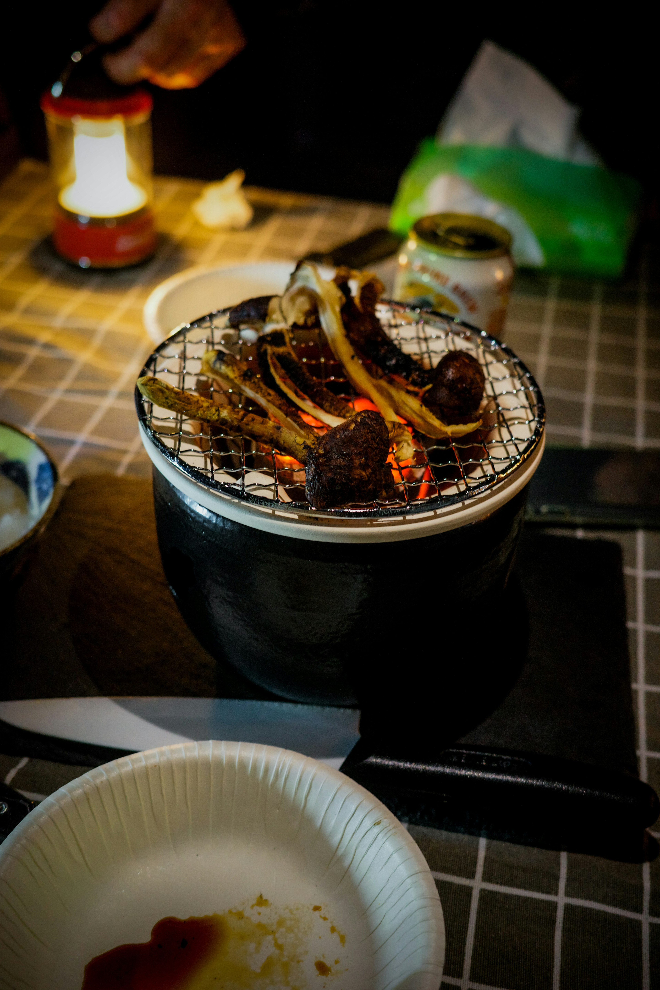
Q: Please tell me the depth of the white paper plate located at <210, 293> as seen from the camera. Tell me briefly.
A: About 63.7 centimetres from the camera.
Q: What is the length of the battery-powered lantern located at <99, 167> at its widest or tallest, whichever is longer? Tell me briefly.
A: I'd put the battery-powered lantern located at <99, 167> at 14.1 centimetres.
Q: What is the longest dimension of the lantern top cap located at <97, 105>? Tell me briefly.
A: 6.8 centimetres or so.
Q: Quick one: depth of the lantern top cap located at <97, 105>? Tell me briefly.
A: Maybe 68.2 centimetres.
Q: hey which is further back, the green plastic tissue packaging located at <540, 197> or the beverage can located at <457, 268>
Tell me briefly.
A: The green plastic tissue packaging.
